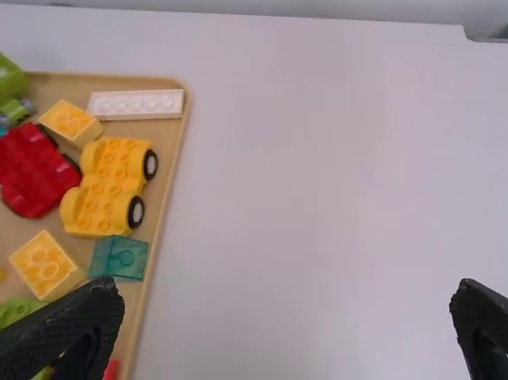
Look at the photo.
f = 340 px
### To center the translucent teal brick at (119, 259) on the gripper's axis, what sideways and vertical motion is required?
The sideways and vertical offset from the gripper's axis to the translucent teal brick at (119, 259) is 13.1 centimetres to the left and 11.0 centimetres down.

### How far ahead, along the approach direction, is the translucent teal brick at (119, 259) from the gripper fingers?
Around 14.4 centimetres forward.

